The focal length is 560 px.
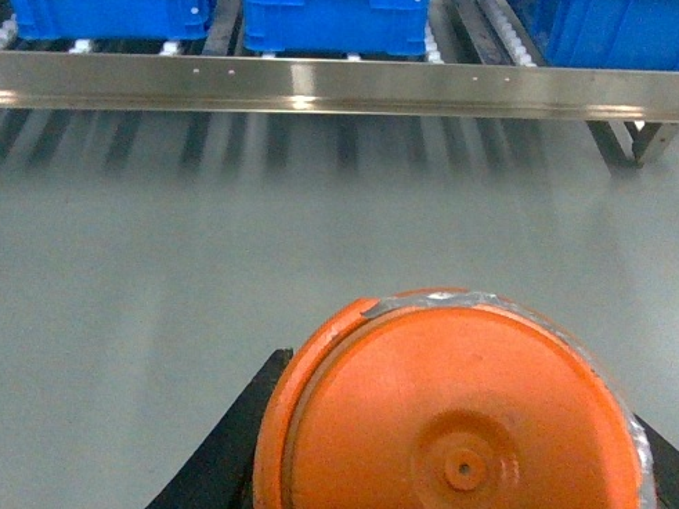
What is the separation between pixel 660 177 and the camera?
1.317m

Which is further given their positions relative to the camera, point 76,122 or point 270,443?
point 76,122

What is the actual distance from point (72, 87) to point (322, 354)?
1004mm

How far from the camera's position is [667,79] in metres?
0.960

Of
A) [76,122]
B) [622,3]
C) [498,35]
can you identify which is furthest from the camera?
[76,122]

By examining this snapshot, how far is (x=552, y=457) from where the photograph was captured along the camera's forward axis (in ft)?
0.214

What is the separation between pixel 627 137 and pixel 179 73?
1.127 metres

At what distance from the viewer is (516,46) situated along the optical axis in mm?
1043

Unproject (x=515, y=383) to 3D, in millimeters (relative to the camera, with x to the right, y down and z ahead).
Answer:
(21, 16, 66)

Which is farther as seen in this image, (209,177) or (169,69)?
(209,177)

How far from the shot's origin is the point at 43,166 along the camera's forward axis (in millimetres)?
1264

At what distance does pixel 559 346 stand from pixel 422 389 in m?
0.018

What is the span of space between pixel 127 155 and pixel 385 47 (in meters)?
0.667

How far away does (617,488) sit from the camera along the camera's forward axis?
6.2 centimetres

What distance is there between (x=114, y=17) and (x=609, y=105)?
89.1cm

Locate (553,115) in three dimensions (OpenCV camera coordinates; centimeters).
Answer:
(39.5, -25.7, 100.2)

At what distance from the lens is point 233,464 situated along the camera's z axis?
0.214 ft

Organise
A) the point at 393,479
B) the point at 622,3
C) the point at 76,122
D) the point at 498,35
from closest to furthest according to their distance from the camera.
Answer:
the point at 393,479 < the point at 622,3 < the point at 498,35 < the point at 76,122

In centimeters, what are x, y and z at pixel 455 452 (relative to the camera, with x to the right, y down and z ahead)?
(1.3, 2.3, 6.3)

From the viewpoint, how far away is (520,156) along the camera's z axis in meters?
1.338

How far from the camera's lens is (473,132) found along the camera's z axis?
1.392 m

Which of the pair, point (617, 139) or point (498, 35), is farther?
point (617, 139)
